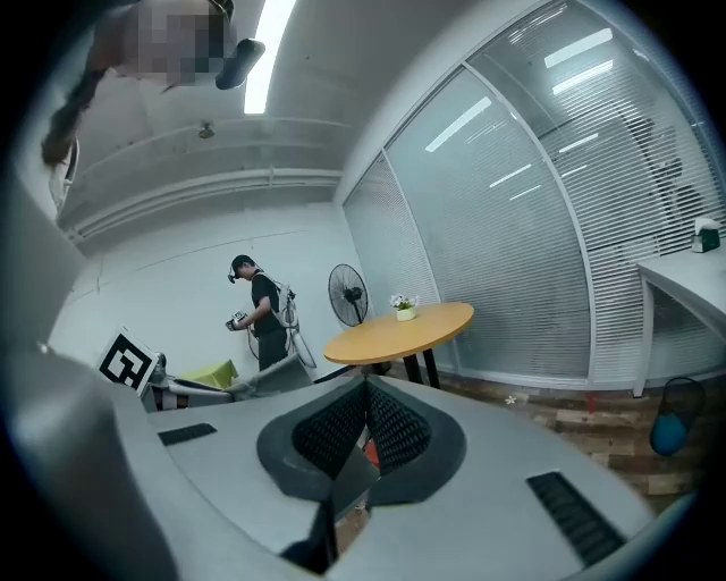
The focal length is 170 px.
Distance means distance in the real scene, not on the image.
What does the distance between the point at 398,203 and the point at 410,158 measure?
0.436 meters

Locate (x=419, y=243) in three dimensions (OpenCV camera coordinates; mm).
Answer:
(480, -436, 1485)

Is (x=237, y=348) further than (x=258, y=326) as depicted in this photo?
Yes

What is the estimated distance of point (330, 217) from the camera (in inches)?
98.93

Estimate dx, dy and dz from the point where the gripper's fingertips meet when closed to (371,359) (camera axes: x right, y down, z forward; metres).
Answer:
(0.028, 0.221, 0.557)

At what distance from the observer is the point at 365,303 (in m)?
2.159

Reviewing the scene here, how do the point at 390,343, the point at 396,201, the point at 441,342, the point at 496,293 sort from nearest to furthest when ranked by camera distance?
the point at 441,342, the point at 390,343, the point at 496,293, the point at 396,201

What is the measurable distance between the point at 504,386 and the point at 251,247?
118.19 inches

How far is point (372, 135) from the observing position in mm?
1542

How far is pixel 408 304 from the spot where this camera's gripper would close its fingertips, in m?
1.035

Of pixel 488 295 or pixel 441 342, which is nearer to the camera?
pixel 441 342

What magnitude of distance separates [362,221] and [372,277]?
743 mm

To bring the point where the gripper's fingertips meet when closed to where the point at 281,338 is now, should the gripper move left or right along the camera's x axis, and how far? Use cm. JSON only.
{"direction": "left", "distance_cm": 67.2}

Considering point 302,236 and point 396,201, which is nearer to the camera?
point 396,201

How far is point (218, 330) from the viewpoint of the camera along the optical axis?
160.4 centimetres

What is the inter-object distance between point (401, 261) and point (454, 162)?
1.014 metres

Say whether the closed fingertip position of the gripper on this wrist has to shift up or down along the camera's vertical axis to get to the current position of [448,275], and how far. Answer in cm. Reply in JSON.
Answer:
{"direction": "up", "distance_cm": 18.6}

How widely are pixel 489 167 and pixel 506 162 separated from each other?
0.381 feet

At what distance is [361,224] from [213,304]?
210.0cm

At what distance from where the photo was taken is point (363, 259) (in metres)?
2.321

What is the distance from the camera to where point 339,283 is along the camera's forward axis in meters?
2.155

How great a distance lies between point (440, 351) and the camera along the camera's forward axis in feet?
5.209

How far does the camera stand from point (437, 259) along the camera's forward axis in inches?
53.94

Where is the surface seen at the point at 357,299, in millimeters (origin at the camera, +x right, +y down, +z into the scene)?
(-103, 94, 2112)

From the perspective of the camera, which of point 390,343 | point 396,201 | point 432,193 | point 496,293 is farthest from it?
point 396,201

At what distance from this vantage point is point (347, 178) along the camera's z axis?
2144 millimetres

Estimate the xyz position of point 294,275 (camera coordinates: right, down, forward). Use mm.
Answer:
(-939, -213, 2134)
